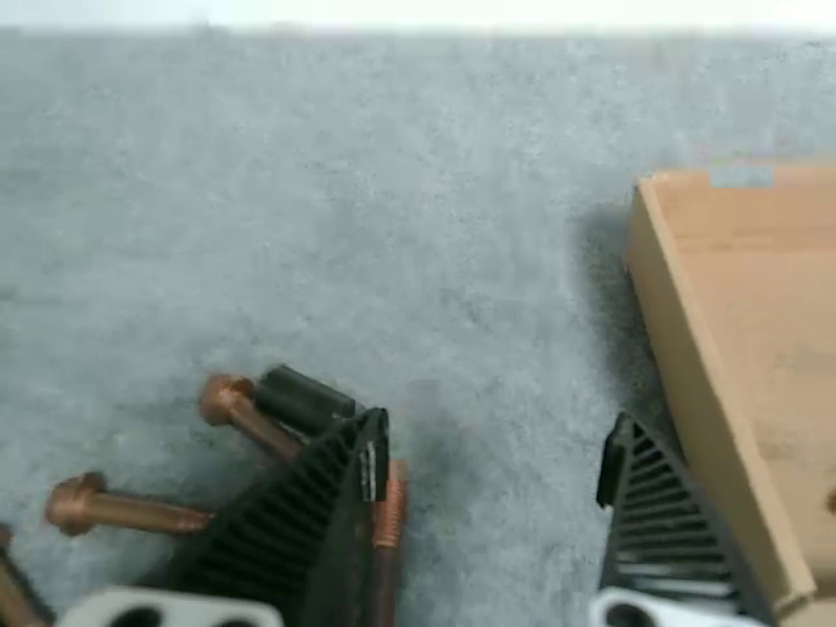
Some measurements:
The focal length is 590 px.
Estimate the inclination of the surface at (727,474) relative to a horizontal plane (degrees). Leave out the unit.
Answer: 89
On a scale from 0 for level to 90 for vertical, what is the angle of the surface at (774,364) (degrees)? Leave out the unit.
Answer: 1
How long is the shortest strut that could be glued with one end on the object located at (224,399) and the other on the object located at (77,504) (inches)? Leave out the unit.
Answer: 1
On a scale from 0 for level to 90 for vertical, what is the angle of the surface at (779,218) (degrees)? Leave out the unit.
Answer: 82
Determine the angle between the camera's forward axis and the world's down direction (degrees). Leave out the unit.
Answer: 40
